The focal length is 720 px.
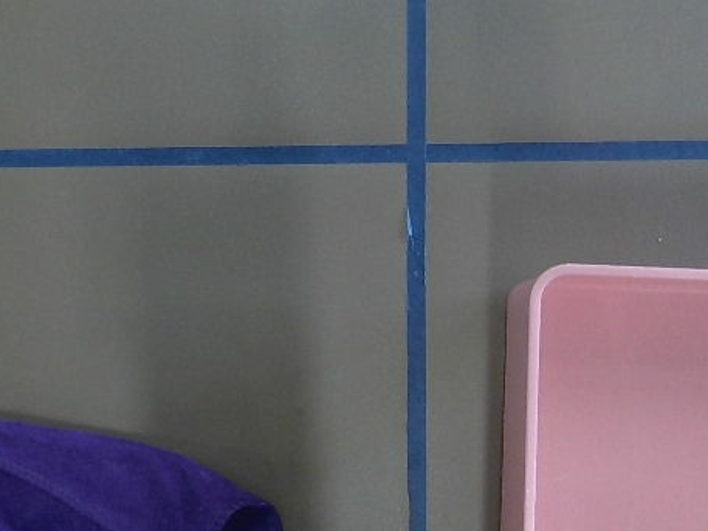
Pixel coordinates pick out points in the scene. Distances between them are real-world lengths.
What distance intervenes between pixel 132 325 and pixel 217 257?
0.060m

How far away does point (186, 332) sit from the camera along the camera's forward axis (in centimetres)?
39.0

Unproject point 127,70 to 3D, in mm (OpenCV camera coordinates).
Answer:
(-124, -107, 388)

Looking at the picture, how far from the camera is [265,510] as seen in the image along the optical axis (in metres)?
0.387

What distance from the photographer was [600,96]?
1.247 feet

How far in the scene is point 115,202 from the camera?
1.279 ft

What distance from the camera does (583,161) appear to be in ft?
1.249

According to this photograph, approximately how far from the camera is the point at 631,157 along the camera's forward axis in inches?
14.95

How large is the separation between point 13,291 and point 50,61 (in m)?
0.130

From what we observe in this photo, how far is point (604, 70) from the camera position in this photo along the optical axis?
0.380 m

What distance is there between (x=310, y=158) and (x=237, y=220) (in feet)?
0.171

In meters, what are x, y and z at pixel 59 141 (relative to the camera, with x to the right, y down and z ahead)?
(-0.163, -0.069, 0.390)

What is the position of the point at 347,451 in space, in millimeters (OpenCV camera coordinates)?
(-3, 100, 388)

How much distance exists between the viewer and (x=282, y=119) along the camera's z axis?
1.266 feet

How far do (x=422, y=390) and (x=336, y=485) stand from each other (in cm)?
6.9

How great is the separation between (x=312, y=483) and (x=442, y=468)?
0.070 meters

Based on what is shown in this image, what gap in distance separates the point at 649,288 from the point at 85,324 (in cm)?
30.2

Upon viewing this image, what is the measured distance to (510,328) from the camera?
0.361 metres
